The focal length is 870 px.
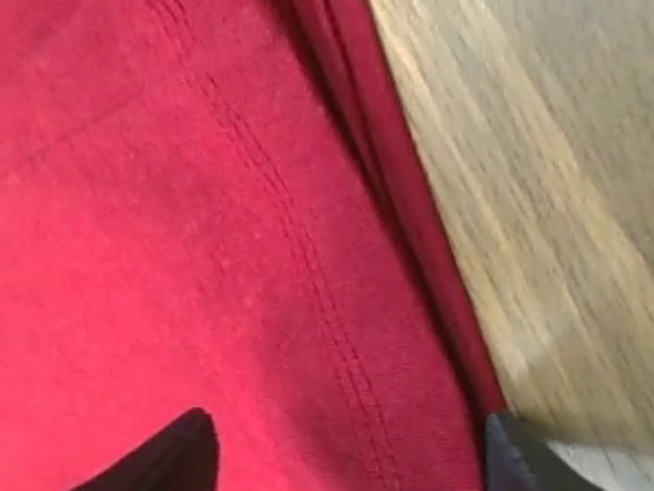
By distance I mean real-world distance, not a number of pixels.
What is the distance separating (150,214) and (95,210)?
0.015 meters

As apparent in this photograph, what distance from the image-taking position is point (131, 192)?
17.6cm

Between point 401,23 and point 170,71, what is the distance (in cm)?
4.6

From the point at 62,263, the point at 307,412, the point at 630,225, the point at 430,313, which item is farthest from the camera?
the point at 62,263

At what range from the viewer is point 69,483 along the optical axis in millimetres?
228

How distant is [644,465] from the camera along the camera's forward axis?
0.138m

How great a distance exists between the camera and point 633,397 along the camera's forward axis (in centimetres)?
13.5

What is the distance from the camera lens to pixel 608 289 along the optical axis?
0.131 metres

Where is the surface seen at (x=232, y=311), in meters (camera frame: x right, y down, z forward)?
(-0.019, 0.013, 0.172)

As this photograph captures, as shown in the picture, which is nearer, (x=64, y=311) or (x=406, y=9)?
(x=406, y=9)

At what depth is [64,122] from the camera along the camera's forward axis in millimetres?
178

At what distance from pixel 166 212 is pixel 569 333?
0.081 m

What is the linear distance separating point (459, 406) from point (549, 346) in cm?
2.0

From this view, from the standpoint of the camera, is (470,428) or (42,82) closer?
(470,428)

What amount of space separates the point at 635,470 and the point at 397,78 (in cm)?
7.6

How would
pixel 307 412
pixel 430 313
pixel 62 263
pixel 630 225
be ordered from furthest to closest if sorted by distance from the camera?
pixel 62 263, pixel 307 412, pixel 430 313, pixel 630 225

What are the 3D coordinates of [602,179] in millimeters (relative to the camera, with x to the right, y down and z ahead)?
(41, -10, 127)

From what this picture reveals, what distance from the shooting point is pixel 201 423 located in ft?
0.441

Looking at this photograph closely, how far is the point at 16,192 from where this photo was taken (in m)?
0.195

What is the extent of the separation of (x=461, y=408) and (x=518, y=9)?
0.218 feet

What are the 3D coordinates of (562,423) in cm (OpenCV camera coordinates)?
(4.0, 3.1, 14.4)

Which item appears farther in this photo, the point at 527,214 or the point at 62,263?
the point at 62,263

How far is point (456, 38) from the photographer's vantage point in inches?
5.20
